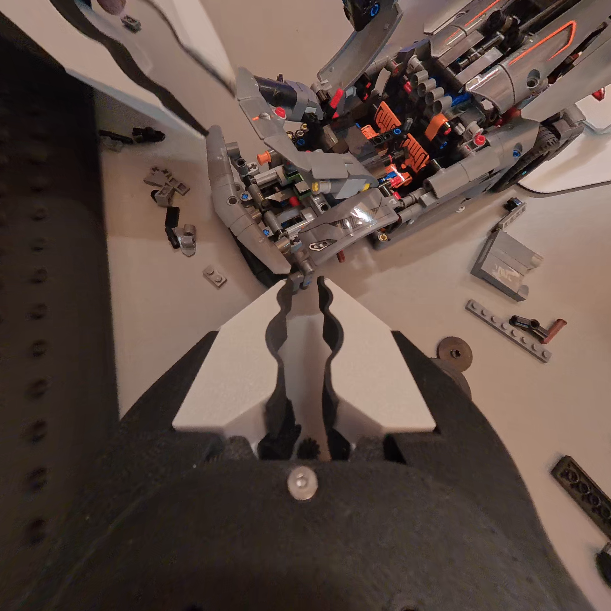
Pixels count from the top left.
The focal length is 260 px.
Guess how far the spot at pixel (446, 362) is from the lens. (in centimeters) 16.2 centimeters
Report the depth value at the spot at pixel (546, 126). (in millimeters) 191 millimeters
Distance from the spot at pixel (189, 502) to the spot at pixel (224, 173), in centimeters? 16.7 centimeters
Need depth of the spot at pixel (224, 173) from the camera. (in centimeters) 16.1 centimeters
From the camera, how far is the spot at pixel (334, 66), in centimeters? 17.4 centimeters
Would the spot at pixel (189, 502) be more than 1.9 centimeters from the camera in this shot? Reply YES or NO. YES
